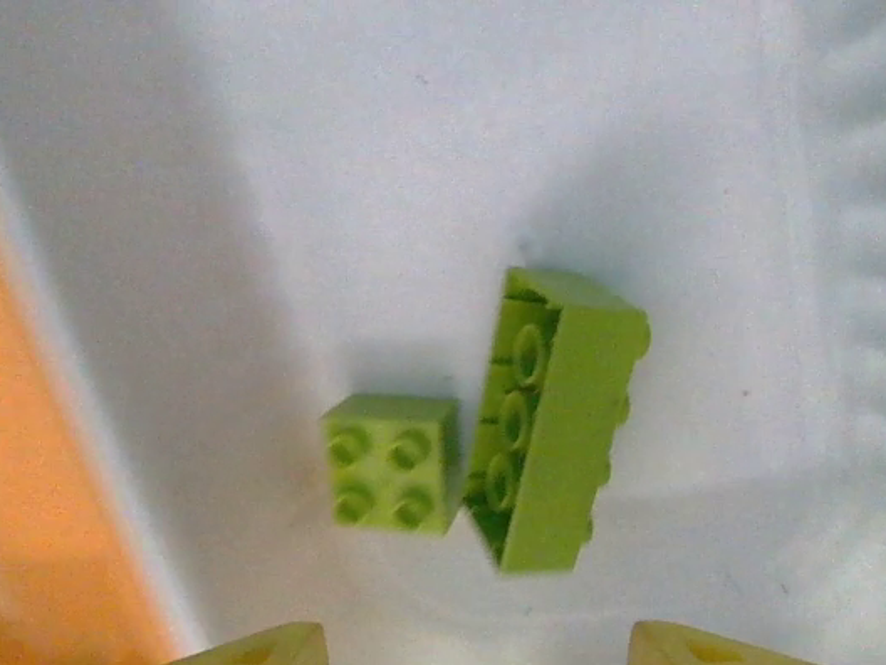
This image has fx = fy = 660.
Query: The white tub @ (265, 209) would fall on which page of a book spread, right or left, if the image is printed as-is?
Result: left
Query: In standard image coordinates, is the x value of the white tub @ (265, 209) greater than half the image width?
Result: no
